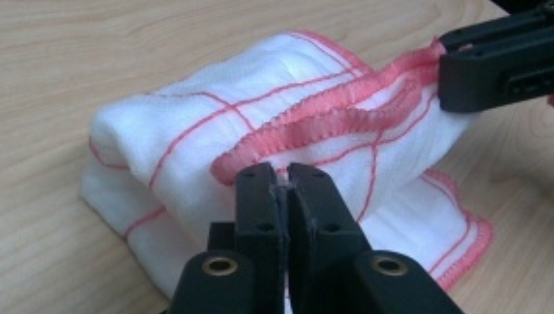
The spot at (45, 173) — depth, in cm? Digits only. 14.9
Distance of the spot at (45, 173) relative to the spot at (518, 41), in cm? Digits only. 17.4
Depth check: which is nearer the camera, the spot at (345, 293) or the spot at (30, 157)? spot at (345, 293)
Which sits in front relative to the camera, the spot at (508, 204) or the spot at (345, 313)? spot at (345, 313)
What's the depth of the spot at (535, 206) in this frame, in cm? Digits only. 24.2
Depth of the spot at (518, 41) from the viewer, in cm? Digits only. 15.4
